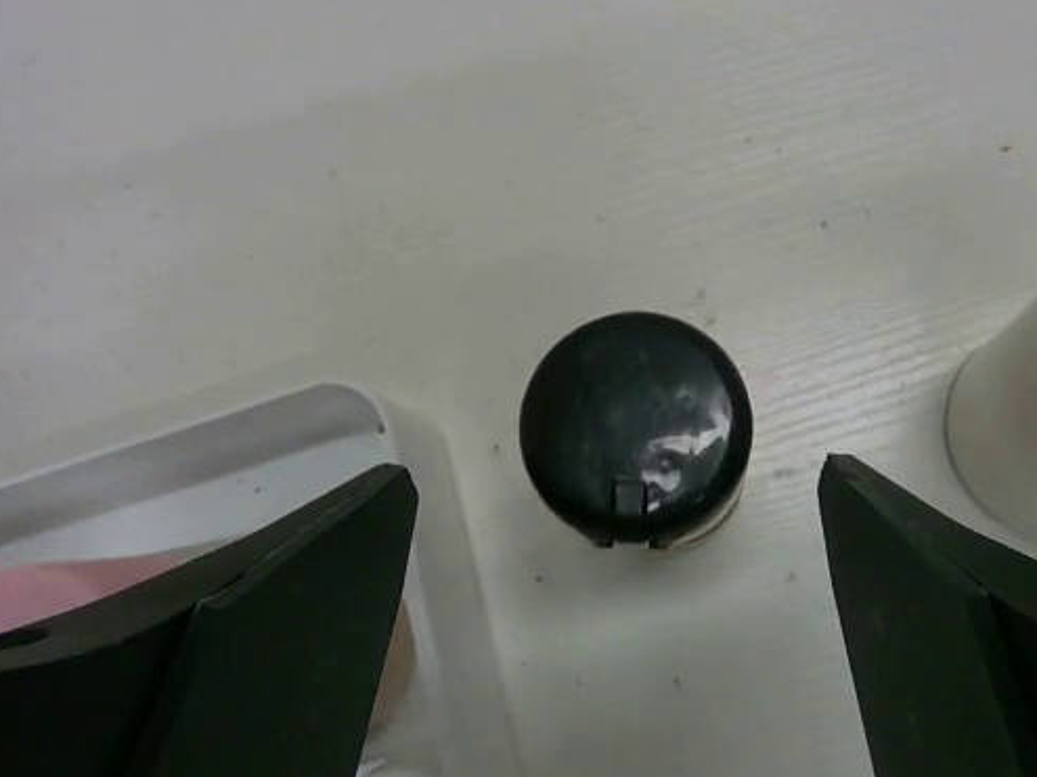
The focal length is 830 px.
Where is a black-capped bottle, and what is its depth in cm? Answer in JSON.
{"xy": [635, 430], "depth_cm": 14.2}
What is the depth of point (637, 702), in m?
0.231
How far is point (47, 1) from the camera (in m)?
0.307
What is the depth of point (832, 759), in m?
0.222
